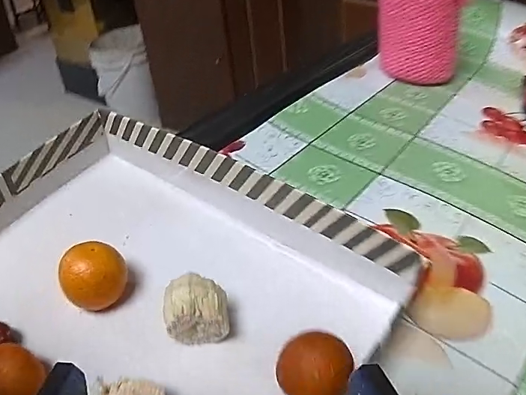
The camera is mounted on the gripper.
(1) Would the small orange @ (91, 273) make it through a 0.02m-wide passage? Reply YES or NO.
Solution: NO
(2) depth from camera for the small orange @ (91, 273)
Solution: 0.212m
